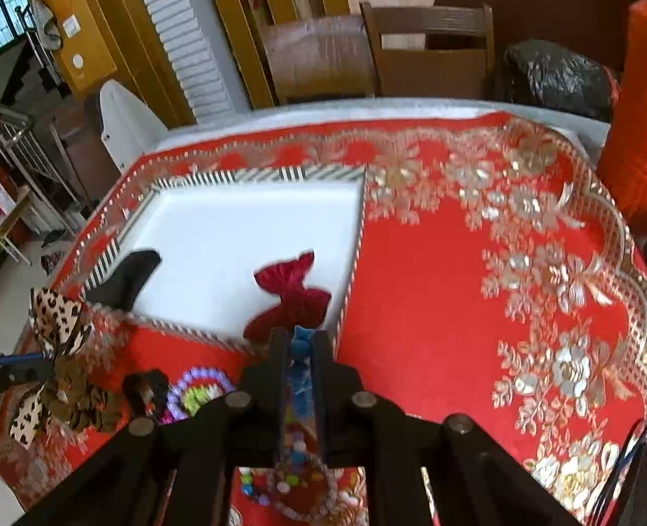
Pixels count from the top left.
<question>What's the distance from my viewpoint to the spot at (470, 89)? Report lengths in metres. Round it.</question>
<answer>I'd estimate 0.76 m.</answer>
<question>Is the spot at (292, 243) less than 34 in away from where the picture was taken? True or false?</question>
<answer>true</answer>
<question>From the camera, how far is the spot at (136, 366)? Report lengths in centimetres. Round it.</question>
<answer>28 cm from the camera.</answer>
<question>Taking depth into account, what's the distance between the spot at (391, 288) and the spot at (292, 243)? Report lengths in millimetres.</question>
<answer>Around 121 mm, point to point.</answer>
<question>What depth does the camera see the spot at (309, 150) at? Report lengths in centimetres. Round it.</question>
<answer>Maybe 46 cm.</answer>
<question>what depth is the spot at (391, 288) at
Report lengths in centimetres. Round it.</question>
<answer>29 cm.</answer>
